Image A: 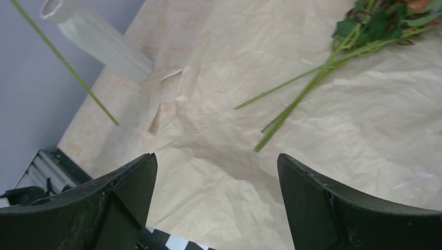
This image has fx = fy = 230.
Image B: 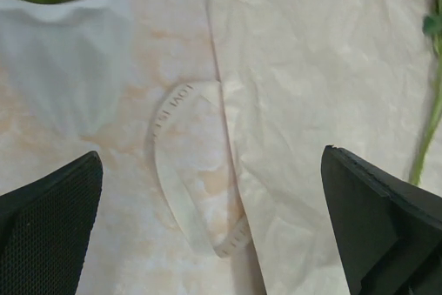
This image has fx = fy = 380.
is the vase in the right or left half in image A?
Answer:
left
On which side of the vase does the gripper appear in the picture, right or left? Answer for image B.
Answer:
right
